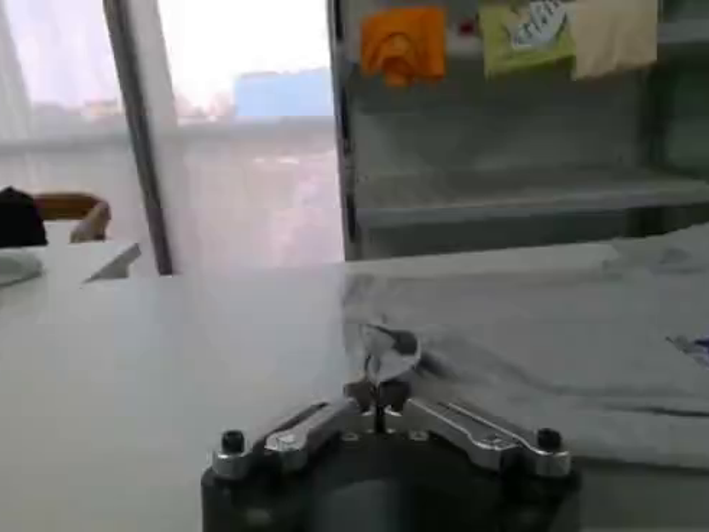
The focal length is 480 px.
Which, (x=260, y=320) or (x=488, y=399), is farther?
(x=260, y=320)

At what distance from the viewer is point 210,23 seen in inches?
60.50

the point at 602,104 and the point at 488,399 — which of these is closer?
the point at 488,399

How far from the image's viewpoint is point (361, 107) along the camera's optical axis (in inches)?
55.60

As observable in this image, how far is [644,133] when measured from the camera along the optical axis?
4.751 feet

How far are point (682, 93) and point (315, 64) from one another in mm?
1072

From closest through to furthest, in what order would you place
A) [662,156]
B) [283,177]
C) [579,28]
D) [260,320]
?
[260,320] < [579,28] < [662,156] < [283,177]

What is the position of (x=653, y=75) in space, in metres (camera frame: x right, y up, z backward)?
(0.865, 0.550, -1.390)

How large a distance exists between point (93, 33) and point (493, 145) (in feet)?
4.424

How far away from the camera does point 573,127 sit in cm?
144.9

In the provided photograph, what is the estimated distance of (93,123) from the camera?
1.640 metres

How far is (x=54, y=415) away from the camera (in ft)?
1.070

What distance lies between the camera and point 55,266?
0.668m

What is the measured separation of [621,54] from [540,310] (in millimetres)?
889

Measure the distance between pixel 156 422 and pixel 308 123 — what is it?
1.439 meters

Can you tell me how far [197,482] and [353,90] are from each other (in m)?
1.303

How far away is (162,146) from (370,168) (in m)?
0.755

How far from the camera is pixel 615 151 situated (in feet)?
4.841

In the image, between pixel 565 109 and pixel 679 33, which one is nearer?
pixel 679 33

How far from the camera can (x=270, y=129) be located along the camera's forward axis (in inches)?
64.35

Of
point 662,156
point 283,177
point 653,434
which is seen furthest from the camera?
point 283,177

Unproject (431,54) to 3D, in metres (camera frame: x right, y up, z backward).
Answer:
(0.162, 0.449, -1.015)

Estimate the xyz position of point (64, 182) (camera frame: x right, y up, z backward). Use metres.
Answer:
(-1.054, 0.301, -1.702)
